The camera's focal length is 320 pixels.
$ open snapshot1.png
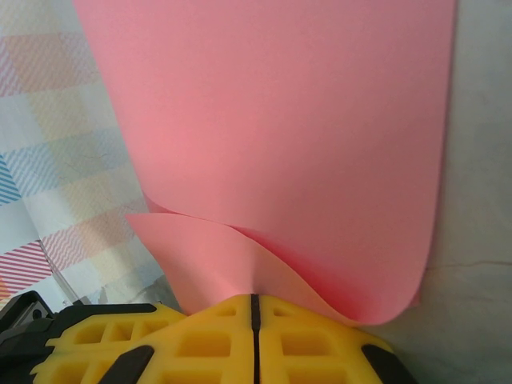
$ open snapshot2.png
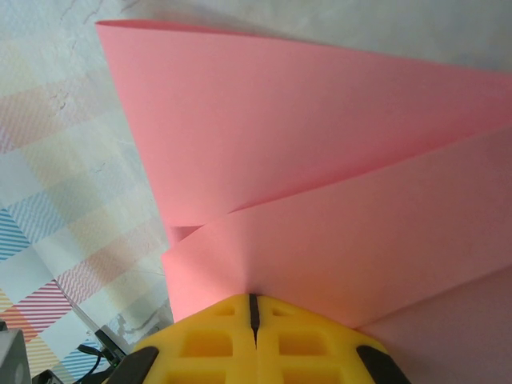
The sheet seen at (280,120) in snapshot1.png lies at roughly 0.062 m from the camera.
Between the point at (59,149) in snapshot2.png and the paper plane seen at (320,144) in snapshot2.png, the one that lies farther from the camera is the point at (59,149) in snapshot2.png.
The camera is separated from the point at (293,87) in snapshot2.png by 0.050 m.
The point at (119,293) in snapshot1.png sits 0.242 m from the camera.
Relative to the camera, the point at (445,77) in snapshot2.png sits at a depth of 0.036 m.
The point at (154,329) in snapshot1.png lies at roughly 0.126 m from the camera.
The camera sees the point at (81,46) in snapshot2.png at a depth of 0.085 m.
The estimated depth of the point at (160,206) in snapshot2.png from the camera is 0.095 m.
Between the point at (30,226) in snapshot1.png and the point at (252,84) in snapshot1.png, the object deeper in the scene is the point at (30,226) in snapshot1.png.
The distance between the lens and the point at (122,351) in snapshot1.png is 0.112 m.
